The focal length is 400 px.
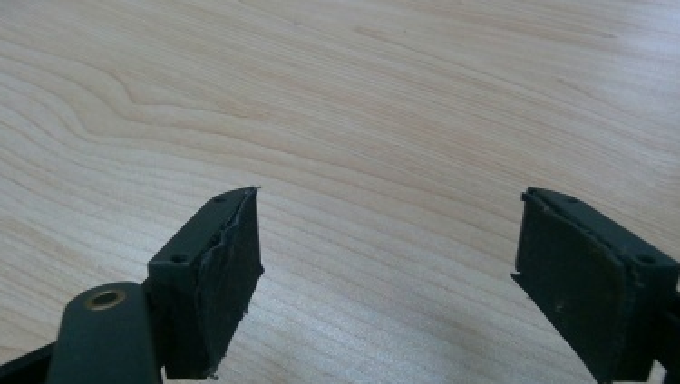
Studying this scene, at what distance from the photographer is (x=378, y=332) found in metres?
0.125

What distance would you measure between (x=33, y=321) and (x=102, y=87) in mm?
122

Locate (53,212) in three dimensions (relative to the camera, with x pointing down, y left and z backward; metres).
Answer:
(0.008, 0.112, -0.158)

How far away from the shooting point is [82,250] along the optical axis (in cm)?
14.7

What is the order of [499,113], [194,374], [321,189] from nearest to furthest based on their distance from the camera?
[194,374] → [321,189] → [499,113]

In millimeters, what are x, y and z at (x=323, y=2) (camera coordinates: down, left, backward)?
(-122, 10, -251)

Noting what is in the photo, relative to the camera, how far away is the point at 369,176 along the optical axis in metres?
0.164

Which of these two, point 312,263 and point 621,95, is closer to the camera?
point 312,263

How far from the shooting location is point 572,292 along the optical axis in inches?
3.06

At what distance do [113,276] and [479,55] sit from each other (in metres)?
0.202

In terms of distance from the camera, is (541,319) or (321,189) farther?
(321,189)

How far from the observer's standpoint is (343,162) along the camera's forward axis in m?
0.169

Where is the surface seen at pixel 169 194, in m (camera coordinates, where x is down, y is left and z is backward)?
(0.001, 0.068, -0.161)

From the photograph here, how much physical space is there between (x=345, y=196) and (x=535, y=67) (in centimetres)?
13.2

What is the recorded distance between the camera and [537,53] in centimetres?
21.3

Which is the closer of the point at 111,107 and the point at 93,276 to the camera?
the point at 93,276

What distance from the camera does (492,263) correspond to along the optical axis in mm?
138

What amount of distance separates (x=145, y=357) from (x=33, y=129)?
18.5 centimetres

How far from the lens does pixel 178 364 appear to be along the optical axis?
0.070m

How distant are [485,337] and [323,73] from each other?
14.7 cm

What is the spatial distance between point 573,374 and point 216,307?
4.22 inches

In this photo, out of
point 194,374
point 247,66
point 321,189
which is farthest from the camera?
point 247,66

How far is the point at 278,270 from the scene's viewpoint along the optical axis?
0.458 feet
